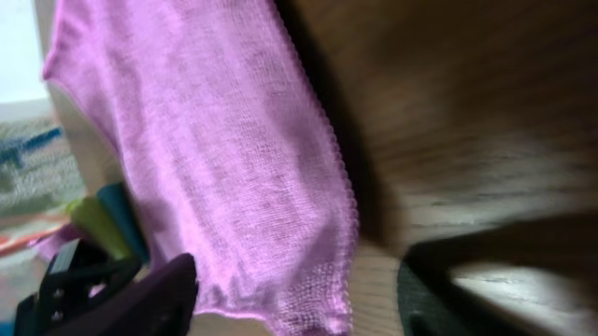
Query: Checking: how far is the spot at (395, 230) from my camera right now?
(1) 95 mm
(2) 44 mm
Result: 1
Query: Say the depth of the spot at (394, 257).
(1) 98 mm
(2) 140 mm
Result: 1
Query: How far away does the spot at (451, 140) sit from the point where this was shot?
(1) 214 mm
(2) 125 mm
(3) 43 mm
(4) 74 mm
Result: 4
